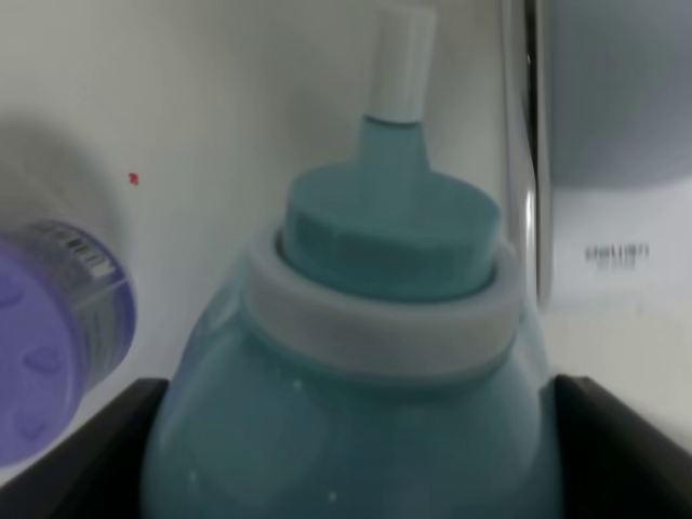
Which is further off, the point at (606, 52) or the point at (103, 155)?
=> point at (103, 155)
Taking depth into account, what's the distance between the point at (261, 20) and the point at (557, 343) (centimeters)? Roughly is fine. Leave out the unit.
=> 15
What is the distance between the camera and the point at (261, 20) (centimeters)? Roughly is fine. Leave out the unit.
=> 22
